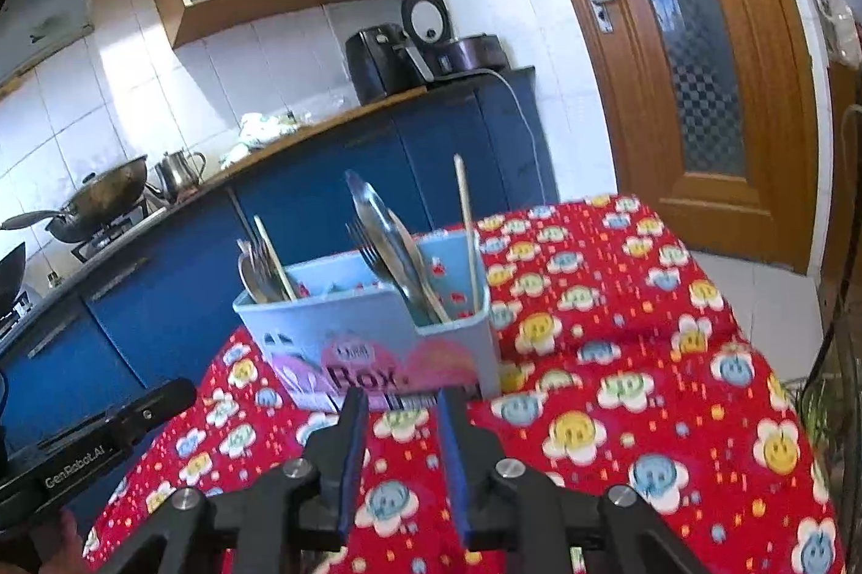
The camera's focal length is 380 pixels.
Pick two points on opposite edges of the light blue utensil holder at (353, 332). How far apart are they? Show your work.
Actual size ~ 12.4 cm
Opposite edges: (354, 252), (376, 408)
Apparent size = sqrt((376 - 354)**2 + (408 - 252)**2) = 158 px
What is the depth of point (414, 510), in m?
0.202
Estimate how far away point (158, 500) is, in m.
0.264
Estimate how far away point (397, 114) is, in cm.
91.0
